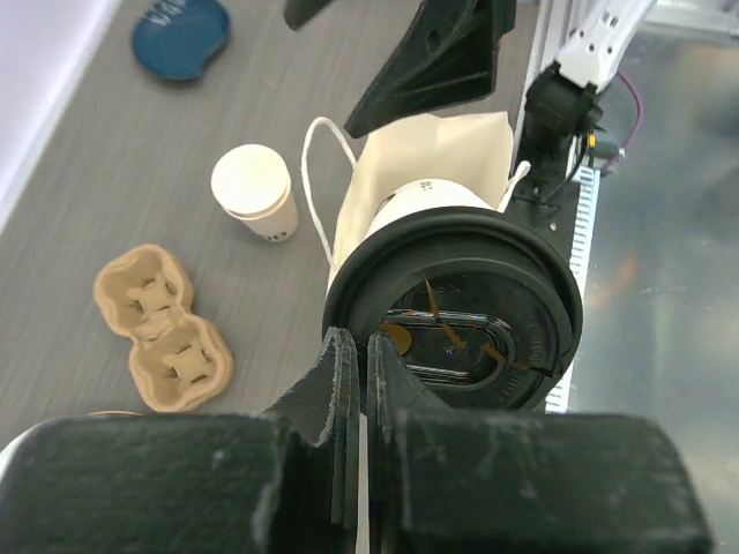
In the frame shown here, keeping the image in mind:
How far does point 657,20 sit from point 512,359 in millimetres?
809

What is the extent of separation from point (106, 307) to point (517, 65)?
679 millimetres

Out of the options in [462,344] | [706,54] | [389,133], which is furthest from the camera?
[706,54]

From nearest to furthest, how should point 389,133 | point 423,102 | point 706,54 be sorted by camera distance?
1. point 423,102
2. point 389,133
3. point 706,54

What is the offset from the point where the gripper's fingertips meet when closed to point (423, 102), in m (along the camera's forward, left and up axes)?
(0.086, -0.031, 0.111)

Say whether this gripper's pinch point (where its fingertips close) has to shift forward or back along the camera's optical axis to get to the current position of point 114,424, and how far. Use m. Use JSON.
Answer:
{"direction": "back", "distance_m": 0.115}

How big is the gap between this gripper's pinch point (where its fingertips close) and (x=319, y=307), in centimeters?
46.3

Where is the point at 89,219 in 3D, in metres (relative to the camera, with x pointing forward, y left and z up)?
(0.663, 0.415, 0.088)

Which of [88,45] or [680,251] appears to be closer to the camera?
[680,251]

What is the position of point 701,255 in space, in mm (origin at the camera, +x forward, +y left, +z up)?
(597, -441, 32)

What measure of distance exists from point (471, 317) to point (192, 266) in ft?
1.857

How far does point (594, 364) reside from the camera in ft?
1.854

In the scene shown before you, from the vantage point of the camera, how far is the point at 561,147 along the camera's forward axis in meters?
0.615

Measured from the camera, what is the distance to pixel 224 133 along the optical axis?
0.691m

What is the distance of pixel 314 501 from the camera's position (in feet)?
0.172

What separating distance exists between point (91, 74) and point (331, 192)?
1.522 feet

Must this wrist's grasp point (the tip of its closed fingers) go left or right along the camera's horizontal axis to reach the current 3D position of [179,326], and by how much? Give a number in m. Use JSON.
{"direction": "left", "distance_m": 0.229}

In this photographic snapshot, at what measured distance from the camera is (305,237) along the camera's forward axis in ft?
2.088

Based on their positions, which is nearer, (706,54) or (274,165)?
(274,165)

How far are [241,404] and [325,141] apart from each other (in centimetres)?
39.2

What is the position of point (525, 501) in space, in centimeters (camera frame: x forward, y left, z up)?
(3.0, -1.0, -1.5)

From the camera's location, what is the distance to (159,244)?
25.44 inches

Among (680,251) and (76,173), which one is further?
(76,173)

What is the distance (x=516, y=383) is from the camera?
6.16 inches

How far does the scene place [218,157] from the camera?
2.231ft

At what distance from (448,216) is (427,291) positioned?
0.024 metres

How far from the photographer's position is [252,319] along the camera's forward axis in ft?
1.995
